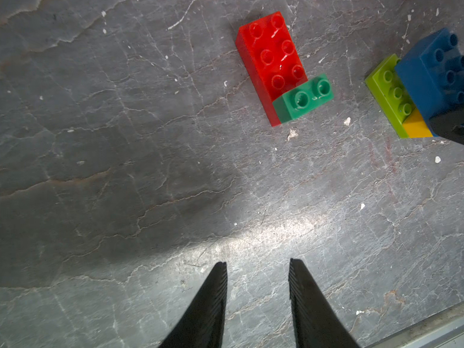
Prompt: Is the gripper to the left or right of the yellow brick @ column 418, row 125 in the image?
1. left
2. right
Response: 1. left

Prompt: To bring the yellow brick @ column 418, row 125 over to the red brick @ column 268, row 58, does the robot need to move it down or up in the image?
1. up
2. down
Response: 1. up

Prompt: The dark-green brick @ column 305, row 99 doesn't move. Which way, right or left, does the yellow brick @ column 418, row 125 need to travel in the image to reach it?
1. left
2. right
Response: 1. left

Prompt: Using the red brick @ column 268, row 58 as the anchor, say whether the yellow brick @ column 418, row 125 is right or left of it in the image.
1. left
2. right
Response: 2. right

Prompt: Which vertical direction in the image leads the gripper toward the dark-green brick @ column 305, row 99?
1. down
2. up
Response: 2. up

